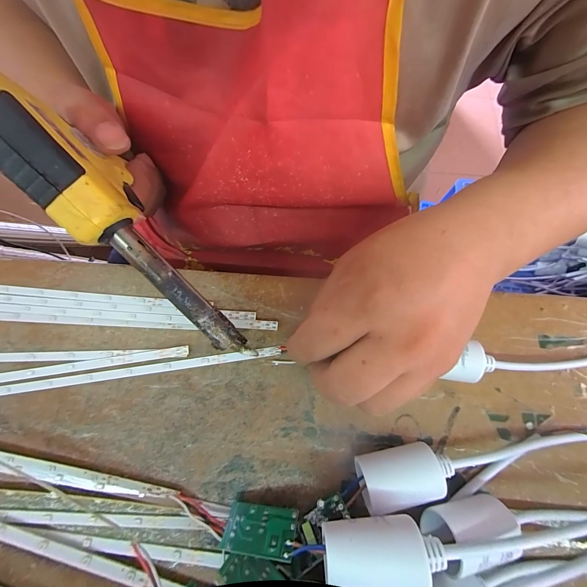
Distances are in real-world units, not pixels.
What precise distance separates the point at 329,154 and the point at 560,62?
0.519 ft

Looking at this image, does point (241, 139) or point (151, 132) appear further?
point (151, 132)

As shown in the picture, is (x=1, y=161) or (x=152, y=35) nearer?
(x=1, y=161)

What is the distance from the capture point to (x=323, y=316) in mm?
134

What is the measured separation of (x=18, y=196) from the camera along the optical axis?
70.9 cm

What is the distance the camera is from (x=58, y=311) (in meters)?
0.198

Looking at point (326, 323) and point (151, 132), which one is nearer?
point (326, 323)

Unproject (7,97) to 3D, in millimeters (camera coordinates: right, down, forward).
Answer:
(-124, -85, 119)

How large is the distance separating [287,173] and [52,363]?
0.204 meters

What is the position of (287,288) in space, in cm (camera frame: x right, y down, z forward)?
(-0.4, -0.5, 20.8)

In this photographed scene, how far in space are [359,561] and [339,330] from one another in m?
0.096

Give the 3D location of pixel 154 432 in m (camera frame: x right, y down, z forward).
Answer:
(-0.088, 0.088, 0.177)

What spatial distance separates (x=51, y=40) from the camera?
0.951 ft

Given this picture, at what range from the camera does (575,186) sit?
0.505ft

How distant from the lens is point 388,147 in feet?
0.599

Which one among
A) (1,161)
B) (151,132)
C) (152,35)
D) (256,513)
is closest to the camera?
(1,161)

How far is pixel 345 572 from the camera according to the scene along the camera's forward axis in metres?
0.113

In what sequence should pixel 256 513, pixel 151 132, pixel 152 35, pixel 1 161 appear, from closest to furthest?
pixel 1 161
pixel 256 513
pixel 152 35
pixel 151 132

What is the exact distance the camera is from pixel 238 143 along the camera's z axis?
164 millimetres

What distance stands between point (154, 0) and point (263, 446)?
0.279 m

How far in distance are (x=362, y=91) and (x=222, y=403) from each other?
0.692 feet

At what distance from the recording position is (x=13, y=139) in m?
0.120
